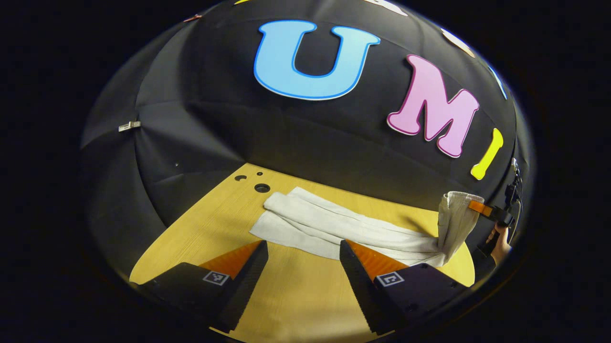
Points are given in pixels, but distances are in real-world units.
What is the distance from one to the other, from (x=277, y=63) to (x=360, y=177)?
490 millimetres

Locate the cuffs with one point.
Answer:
(455, 219)

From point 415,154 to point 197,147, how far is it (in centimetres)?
78.5

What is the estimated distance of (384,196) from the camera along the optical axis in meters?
0.545

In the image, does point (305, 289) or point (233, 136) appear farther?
point (233, 136)

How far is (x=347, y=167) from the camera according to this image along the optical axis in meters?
0.494

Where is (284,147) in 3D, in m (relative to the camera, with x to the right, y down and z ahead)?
(-0.070, -0.101, 0.499)

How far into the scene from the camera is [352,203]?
1.703 ft

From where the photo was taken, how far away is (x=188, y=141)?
46.3 centimetres

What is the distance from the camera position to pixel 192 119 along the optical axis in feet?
1.401

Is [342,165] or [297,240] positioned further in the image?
[342,165]

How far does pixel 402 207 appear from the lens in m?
0.541

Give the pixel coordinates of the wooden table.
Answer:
(296, 305)

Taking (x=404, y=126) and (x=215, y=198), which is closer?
(x=404, y=126)

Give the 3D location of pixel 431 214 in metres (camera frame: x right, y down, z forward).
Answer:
(0.603, 0.216, 0.523)

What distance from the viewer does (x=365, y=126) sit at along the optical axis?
376mm

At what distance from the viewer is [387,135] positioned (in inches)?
14.71

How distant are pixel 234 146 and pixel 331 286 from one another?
0.592 m

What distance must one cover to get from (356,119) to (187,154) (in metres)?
0.636
